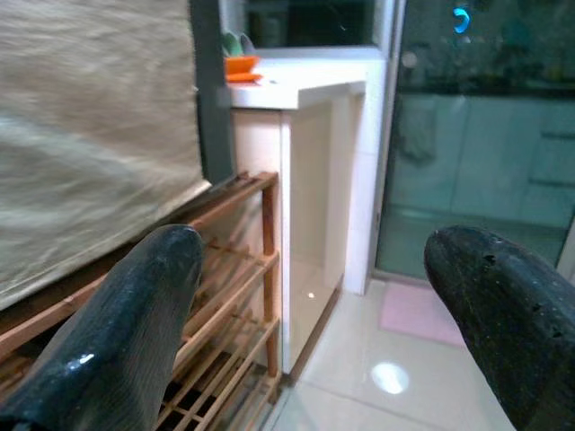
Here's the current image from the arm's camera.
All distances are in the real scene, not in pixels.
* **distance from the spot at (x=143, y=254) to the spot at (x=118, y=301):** 0.015 m
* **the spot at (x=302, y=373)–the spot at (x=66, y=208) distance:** 0.864 m
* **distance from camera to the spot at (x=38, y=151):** 0.300 m
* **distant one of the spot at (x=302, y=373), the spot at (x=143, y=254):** the spot at (x=302, y=373)
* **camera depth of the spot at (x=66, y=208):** 0.328 m
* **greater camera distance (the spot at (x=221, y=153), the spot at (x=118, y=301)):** the spot at (x=221, y=153)
